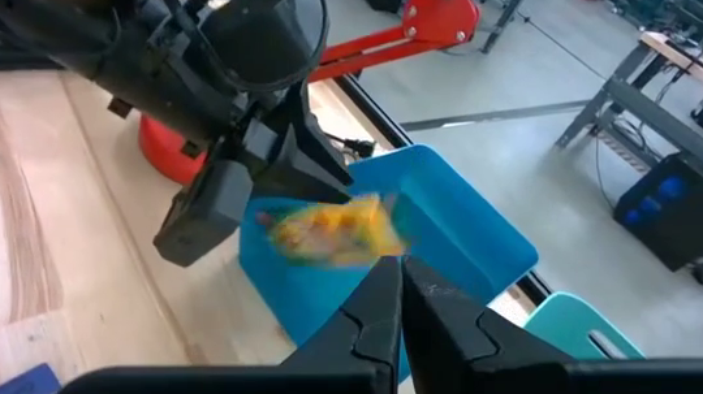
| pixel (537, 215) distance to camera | 2203 mm |
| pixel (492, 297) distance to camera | 450 mm |
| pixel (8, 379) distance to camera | 262 mm |
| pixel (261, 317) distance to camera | 347 mm |
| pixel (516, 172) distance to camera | 2428 mm |
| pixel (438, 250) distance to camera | 481 mm |
